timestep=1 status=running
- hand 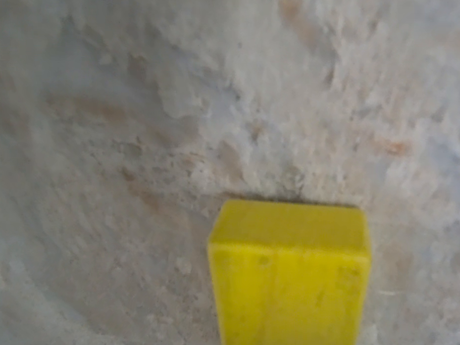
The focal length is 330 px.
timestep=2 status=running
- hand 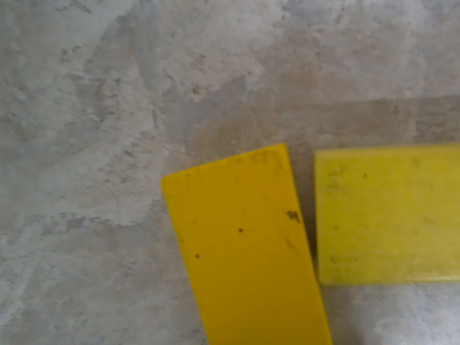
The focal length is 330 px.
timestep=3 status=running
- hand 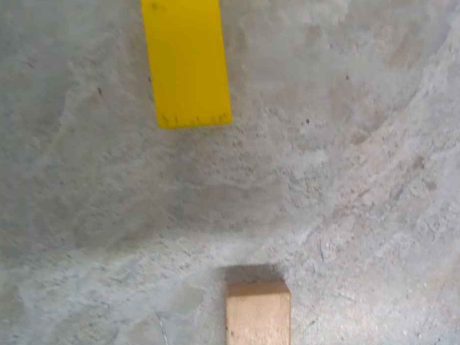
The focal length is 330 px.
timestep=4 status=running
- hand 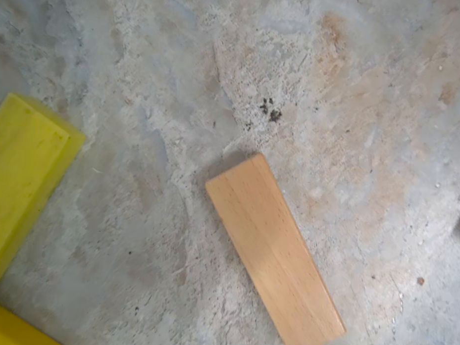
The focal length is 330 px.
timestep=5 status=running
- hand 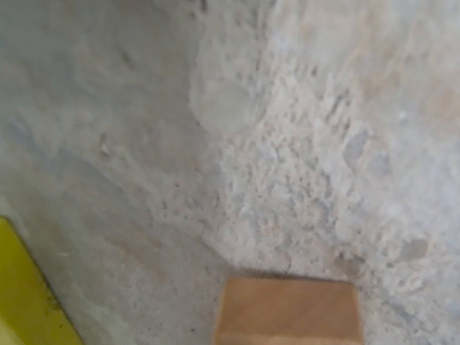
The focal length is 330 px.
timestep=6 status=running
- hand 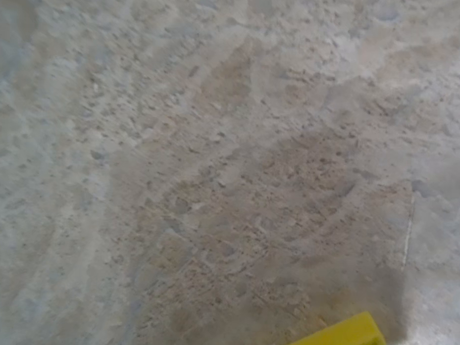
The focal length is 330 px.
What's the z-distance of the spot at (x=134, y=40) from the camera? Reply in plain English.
The camera is 95 mm from the spot at (x=134, y=40).
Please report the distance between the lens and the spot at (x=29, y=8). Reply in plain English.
Close to 98 mm.
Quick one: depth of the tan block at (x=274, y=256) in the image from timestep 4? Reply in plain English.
Looks like 142 mm.
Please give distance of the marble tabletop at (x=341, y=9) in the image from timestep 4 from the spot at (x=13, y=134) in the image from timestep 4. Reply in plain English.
Around 144 mm.
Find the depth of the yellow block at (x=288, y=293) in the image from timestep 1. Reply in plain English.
About 61 mm from the camera.
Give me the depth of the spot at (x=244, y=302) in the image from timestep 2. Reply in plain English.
Somewhere near 78 mm.
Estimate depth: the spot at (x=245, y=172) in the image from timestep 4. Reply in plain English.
Close to 141 mm.
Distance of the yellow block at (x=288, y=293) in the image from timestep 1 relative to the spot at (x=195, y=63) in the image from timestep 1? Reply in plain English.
I'd say 43 mm.
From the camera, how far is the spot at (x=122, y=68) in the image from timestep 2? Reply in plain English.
Approximately 91 mm.
